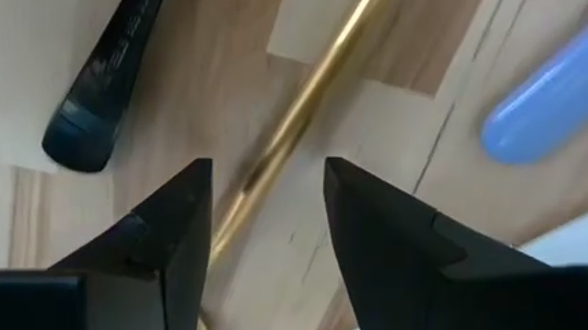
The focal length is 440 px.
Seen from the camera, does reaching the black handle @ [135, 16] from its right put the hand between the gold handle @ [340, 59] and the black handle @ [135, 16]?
yes
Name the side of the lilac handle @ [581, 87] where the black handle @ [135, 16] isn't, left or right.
right
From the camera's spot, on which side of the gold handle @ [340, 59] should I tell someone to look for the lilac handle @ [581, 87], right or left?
right
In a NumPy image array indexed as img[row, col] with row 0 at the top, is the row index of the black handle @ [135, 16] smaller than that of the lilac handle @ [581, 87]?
yes
